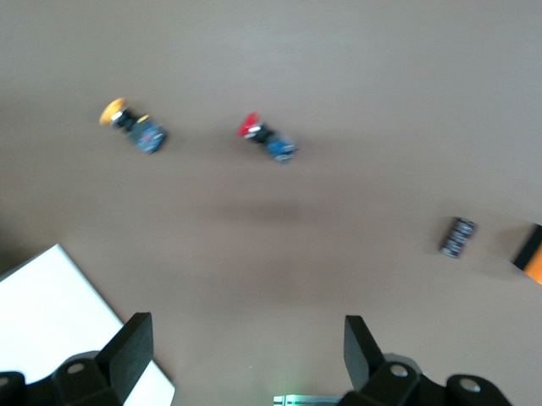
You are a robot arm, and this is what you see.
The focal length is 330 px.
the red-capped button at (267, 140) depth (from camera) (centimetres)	44.7
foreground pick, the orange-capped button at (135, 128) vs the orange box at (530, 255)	orange-capped button
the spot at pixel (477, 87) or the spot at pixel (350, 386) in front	spot at pixel (477, 87)
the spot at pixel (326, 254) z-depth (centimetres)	54.0
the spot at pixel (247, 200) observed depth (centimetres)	50.9
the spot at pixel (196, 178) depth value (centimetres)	49.7
